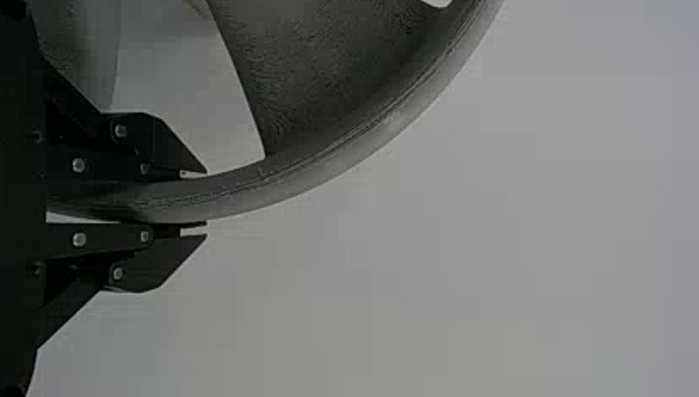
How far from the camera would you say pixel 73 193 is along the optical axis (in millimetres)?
116

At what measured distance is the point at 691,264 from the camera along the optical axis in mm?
254

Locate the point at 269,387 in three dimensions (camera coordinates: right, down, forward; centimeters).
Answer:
(-5.4, 12.8, 24.6)

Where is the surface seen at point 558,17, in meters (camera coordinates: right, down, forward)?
(0.145, -0.125, 0.251)

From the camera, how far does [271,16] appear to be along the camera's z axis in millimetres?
138

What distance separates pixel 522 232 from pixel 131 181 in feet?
0.765

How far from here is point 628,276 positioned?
25.3cm

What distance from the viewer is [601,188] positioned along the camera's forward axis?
9.94 inches

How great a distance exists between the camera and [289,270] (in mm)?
246

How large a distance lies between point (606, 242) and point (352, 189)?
18.2 centimetres

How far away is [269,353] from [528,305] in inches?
7.09

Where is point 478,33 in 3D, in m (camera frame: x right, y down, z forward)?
(0.042, -0.054, 0.120)

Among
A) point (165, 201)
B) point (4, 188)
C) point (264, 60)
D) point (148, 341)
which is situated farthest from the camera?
point (148, 341)

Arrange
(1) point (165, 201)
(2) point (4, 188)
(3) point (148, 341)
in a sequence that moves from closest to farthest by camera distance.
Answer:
1. (2) point (4, 188)
2. (1) point (165, 201)
3. (3) point (148, 341)

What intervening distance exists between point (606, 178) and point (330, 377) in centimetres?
23.5

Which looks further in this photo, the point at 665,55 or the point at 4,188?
the point at 665,55

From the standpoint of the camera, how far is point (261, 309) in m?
0.246

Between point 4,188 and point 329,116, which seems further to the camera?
point 329,116

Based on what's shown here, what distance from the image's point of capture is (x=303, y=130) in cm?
13.8

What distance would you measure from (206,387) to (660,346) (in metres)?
0.318

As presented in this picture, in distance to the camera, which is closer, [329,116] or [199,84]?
[329,116]

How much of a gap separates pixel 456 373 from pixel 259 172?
211 millimetres

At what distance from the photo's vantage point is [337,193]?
0.811 feet
